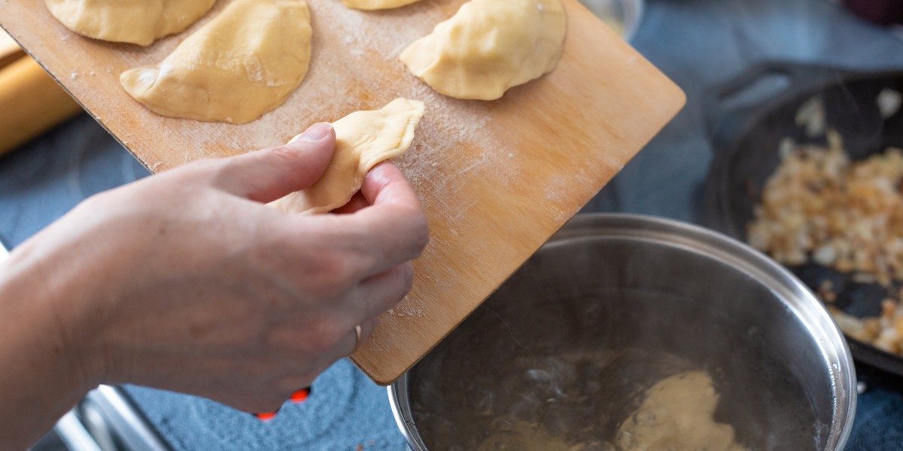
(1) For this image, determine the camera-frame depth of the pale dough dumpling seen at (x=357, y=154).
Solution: Estimated at 46.4 centimeters.
